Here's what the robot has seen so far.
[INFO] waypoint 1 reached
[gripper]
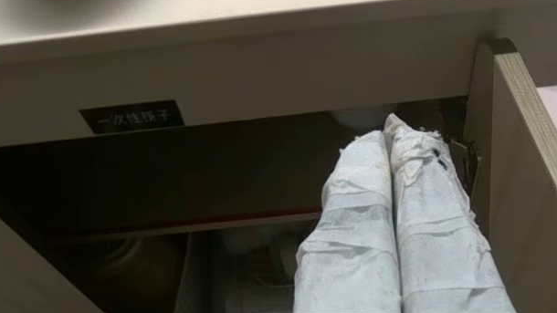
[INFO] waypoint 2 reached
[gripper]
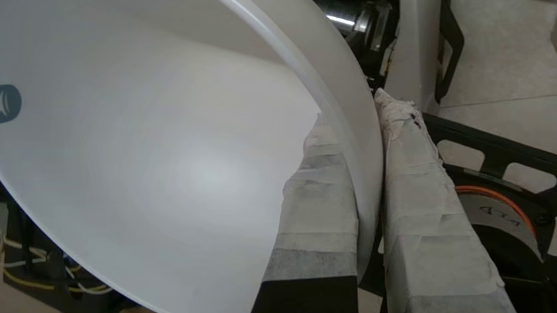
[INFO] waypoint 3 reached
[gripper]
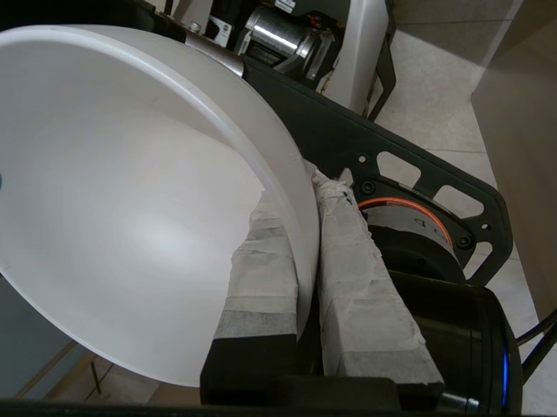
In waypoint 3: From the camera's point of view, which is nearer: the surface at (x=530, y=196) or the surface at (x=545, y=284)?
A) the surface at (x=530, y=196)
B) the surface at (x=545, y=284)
B

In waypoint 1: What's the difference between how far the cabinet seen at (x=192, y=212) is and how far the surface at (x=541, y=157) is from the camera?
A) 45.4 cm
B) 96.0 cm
A

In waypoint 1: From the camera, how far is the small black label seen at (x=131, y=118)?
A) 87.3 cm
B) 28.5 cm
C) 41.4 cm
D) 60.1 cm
C

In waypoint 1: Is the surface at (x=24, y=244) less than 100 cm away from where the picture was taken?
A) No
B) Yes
B

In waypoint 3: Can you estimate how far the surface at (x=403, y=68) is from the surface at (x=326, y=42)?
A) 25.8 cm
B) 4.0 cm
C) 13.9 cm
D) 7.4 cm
A

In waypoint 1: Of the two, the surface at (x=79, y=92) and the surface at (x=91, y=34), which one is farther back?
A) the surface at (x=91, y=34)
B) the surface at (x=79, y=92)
B

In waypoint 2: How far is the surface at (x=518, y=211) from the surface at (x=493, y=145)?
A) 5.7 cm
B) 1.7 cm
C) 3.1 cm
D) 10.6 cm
A

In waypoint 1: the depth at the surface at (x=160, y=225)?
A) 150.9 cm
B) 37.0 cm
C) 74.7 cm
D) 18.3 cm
C

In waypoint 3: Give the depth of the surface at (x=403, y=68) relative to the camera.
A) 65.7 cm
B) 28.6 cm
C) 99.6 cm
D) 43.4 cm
C

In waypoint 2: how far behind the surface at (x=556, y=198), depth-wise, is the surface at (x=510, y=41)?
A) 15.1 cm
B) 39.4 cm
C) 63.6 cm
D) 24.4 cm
C

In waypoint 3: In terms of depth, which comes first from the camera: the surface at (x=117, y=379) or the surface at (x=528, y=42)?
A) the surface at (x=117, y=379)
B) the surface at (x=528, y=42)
B

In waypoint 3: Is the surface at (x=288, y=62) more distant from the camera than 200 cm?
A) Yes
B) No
B

